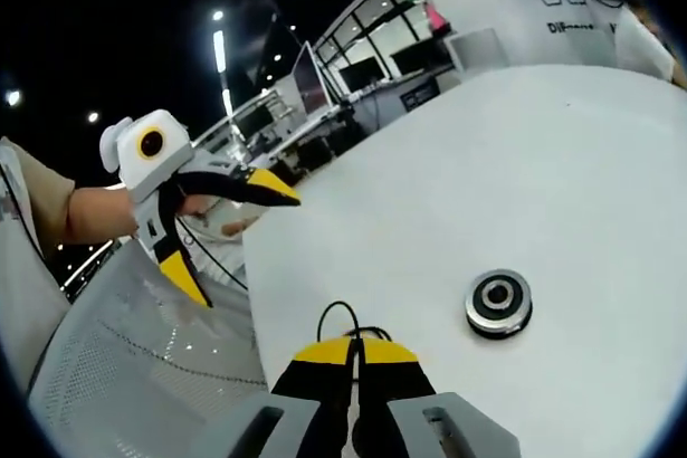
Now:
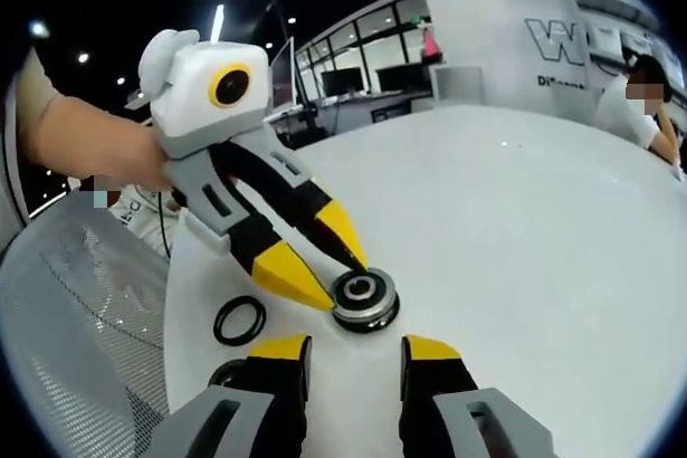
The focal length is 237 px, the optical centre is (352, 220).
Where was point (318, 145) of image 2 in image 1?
[367, 143]
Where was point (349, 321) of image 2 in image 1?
[487, 330]
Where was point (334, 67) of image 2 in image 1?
[348, 62]
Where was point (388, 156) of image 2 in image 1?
[448, 141]
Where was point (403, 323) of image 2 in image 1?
[536, 320]
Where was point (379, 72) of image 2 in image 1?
[394, 56]
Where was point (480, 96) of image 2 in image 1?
[502, 58]
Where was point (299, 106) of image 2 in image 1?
[337, 107]
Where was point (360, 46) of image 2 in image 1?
[366, 36]
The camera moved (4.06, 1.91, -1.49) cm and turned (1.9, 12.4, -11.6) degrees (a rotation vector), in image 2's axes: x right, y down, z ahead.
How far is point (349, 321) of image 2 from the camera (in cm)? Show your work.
Match in image 1: (487, 330)
Lens distortion: too large to triangulate
Depth by eye: about 12.8 cm
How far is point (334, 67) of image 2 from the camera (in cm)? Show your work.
Match in image 1: (348, 62)
Lens distortion: too large to triangulate
Depth by eye: about 366.9 cm
